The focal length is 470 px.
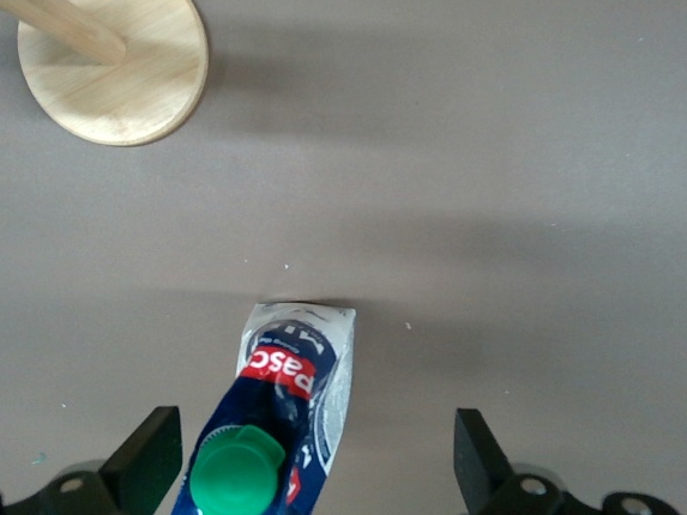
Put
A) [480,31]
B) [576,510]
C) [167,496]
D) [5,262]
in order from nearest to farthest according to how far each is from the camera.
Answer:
[576,510] < [480,31] < [5,262] < [167,496]

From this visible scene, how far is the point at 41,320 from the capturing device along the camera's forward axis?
1.156 ft

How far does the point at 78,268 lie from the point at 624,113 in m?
0.415

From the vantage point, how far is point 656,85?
32.7cm

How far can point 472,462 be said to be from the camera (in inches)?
4.98

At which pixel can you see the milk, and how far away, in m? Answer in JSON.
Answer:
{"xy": [273, 428], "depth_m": 0.171}

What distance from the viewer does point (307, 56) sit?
0.324m

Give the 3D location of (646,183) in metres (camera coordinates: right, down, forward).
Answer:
(0.223, -0.054, 0.337)

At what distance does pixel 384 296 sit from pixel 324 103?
0.147m

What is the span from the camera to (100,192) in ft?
1.109

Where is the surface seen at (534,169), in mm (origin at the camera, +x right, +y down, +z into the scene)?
(139, -64, 336)

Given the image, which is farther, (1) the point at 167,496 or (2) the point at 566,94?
(1) the point at 167,496

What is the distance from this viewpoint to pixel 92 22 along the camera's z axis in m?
0.271

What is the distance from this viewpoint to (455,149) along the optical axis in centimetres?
33.4

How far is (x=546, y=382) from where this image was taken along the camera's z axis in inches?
14.20

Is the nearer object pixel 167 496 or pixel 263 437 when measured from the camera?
pixel 263 437

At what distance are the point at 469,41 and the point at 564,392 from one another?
274 millimetres

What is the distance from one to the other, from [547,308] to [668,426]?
0.472ft
